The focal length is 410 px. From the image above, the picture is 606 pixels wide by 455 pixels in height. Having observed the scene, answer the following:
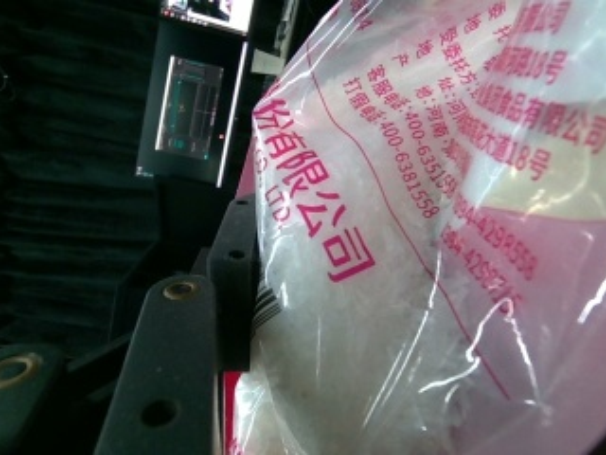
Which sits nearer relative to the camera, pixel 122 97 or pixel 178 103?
pixel 178 103

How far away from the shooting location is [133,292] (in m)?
1.63

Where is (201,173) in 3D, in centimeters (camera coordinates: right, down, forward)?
(-43.6, -23.2, 177.0)

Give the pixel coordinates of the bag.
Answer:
[470,236]

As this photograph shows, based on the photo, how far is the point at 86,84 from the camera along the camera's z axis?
211.9 centimetres

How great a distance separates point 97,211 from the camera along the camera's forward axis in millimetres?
2253

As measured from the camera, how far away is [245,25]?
180.5 cm

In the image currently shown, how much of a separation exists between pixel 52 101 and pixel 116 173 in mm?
483

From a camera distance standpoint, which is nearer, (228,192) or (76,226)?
(228,192)

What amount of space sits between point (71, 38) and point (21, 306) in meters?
1.52

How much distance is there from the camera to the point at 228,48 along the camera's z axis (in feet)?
5.77

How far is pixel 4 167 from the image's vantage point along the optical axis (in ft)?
7.22

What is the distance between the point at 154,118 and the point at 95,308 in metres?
1.24

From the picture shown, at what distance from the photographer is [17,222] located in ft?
7.45

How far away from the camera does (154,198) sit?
7.312 ft

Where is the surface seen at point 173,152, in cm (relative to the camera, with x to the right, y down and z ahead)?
(-55.3, -31.9, 175.3)

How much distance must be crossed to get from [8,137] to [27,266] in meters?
0.72
